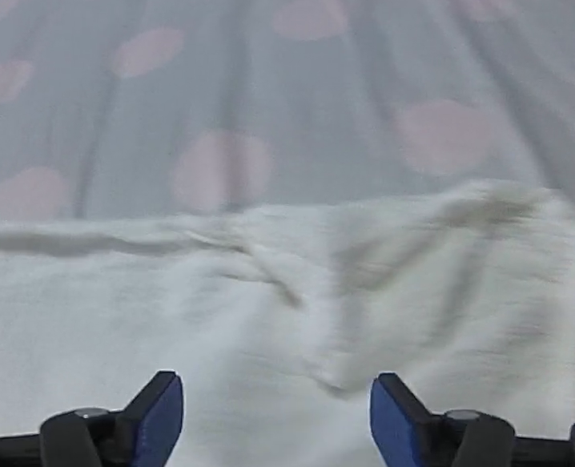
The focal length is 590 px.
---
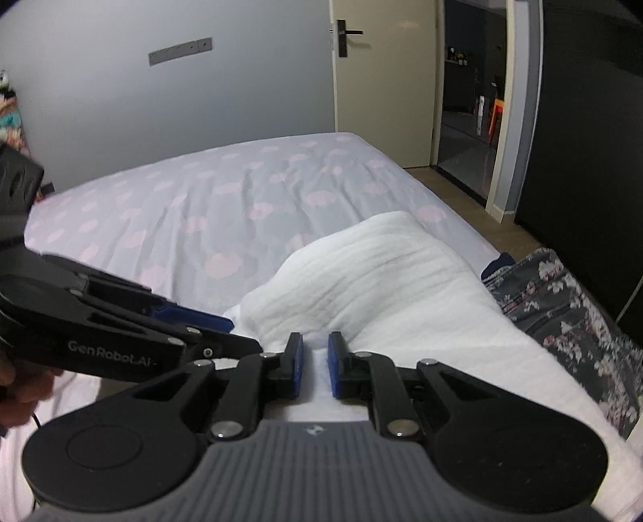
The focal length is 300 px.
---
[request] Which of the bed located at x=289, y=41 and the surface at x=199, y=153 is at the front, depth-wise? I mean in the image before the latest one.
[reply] the surface at x=199, y=153
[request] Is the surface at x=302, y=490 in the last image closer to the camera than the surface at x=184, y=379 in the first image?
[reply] yep
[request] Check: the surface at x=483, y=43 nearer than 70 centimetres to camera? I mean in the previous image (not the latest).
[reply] yep
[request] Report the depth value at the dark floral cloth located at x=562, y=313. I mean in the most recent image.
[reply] 20.1 centimetres
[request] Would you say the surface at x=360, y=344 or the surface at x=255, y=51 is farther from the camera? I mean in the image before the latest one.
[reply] the surface at x=255, y=51
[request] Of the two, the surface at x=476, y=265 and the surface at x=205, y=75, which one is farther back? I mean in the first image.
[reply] the surface at x=205, y=75
